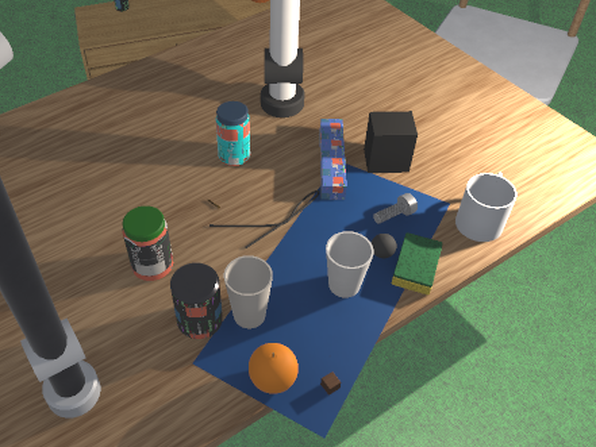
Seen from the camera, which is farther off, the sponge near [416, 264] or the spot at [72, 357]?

the sponge near [416, 264]

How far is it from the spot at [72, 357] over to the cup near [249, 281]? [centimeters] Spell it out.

thirty-one centimetres

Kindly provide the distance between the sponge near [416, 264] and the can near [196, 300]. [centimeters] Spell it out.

thirty-eight centimetres

